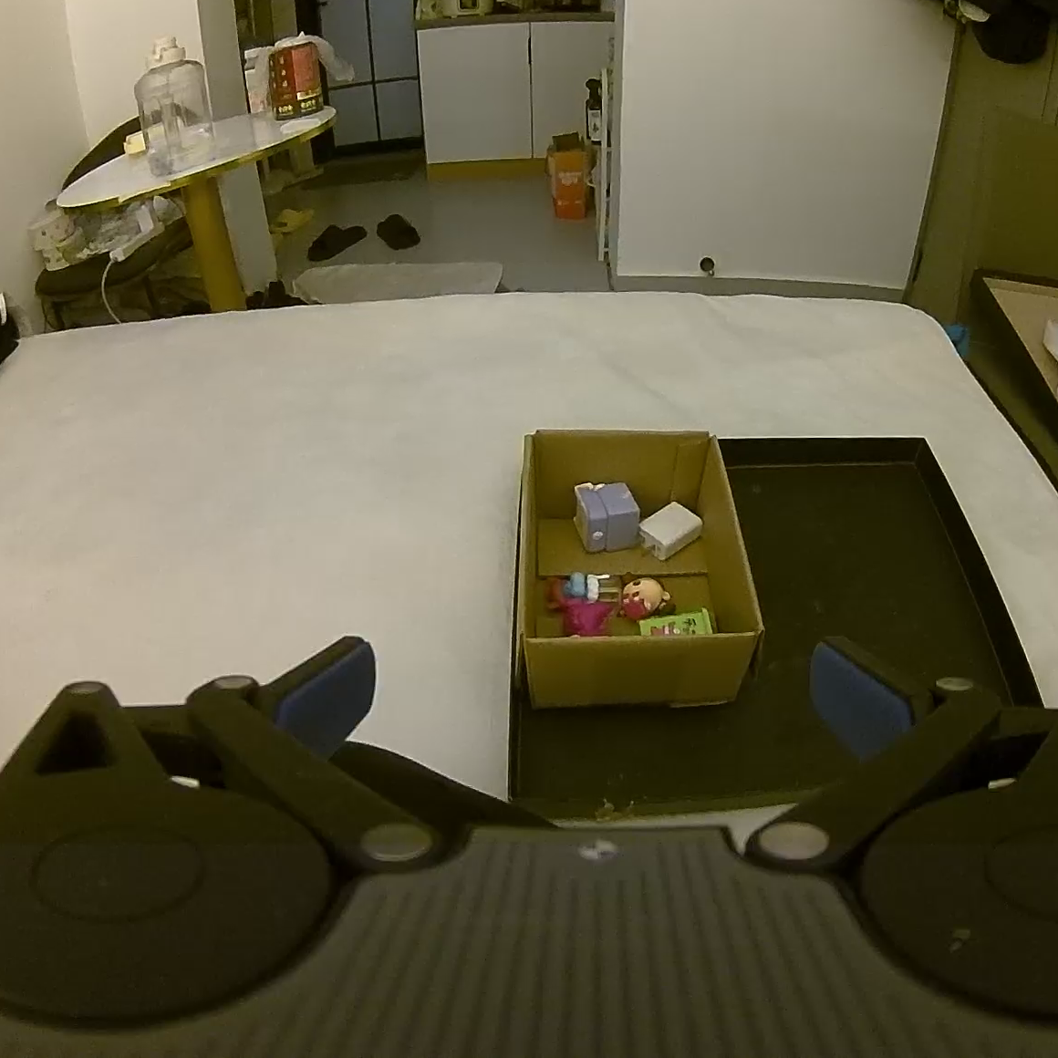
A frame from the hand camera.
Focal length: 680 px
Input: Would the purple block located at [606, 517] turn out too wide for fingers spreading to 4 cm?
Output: Yes.
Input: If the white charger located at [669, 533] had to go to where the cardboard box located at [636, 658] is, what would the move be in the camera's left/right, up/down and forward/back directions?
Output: Left by 3.6 cm, down by 6.6 cm, back by 14.5 cm.
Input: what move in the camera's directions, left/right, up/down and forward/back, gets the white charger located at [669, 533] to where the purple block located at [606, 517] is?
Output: Left by 5.2 cm, up by 1.4 cm, back by 1.9 cm.
